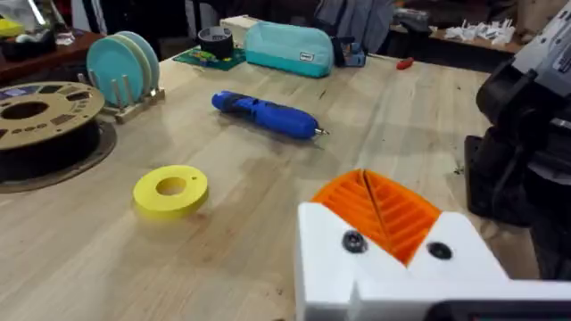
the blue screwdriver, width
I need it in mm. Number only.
41

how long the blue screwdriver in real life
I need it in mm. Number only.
216

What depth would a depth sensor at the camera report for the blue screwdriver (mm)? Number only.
514

